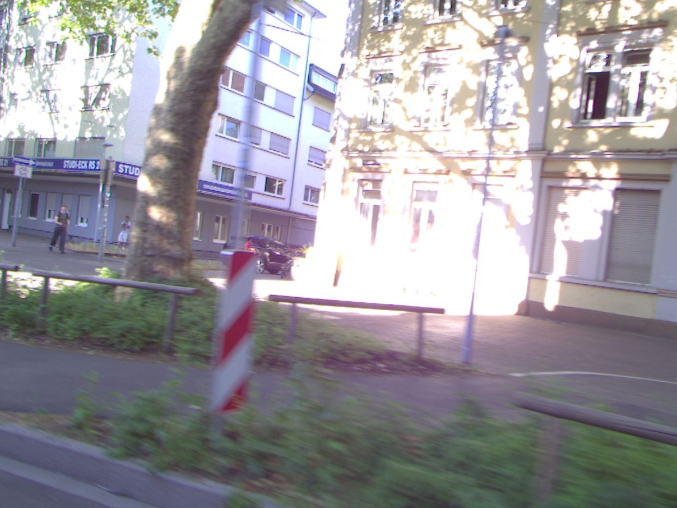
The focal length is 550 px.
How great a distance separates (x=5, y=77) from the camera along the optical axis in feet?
126

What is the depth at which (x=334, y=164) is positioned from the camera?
2078cm

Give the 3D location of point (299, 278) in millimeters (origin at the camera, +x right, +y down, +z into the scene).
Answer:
(-1431, 905, 21232)

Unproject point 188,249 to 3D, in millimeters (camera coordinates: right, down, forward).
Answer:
(-2417, -74, 9313)

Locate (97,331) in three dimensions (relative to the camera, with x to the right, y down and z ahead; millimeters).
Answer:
(-2883, 901, 7006)

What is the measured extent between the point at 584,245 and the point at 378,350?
34.2 ft

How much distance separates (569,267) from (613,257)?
123 centimetres

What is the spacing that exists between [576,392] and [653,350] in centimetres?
587

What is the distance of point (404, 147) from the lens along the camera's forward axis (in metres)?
19.0

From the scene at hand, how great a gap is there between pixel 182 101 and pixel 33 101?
3196cm

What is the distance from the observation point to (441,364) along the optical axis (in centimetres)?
743

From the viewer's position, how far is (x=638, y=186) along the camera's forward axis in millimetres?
14286

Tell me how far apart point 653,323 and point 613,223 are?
2845 millimetres

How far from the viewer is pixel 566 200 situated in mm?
15651

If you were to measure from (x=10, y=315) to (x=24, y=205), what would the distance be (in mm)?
31842

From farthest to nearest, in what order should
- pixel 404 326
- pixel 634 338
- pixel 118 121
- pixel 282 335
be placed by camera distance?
pixel 118 121
pixel 634 338
pixel 404 326
pixel 282 335

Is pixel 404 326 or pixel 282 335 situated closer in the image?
pixel 282 335

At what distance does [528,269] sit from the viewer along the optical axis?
1592 centimetres

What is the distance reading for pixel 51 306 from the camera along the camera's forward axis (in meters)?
7.58

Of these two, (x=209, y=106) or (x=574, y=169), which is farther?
(x=574, y=169)

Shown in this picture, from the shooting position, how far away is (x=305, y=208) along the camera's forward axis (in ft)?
134

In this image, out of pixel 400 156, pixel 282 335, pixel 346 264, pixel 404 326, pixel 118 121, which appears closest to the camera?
pixel 282 335

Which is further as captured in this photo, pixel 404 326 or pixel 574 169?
pixel 574 169
